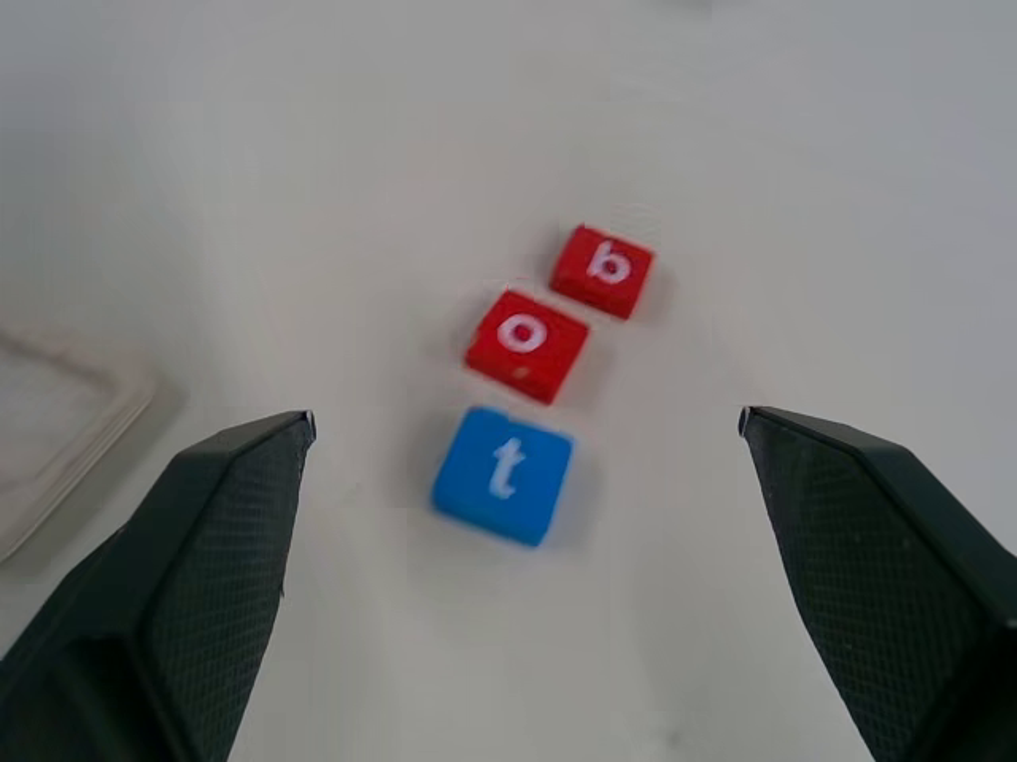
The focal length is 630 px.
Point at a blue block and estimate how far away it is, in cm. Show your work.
Pixel: (499, 483)
Edge pixels: (448, 453), (558, 495)
Span in pixels = √((558 − 448)² + (495 − 453)²) = 118 px
Actual span ≈ 3.1 cm
Depth = focal length × actual span / span in pixels = 630 × 3.1 / 118 = 16.6 cm
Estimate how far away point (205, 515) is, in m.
0.07
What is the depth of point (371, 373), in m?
0.19
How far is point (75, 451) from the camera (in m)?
0.17
